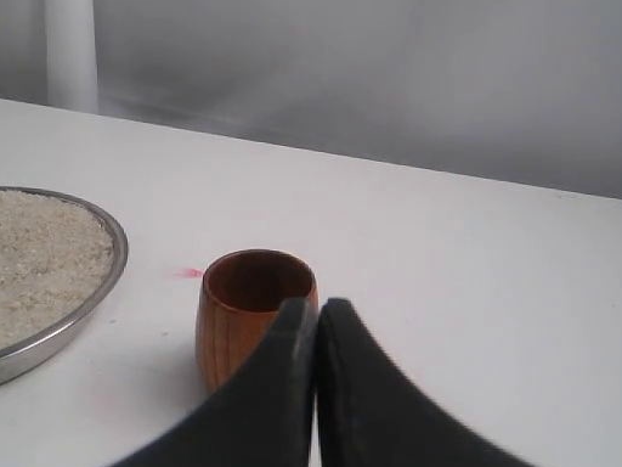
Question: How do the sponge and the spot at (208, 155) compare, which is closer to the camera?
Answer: not in the image

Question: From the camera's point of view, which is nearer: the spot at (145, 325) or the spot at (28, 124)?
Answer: spot at (145, 325)

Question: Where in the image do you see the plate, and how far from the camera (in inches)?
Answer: (102, 291), 16.2 in

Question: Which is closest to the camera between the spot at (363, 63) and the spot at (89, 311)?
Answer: spot at (89, 311)

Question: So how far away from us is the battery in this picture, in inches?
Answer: battery not visible

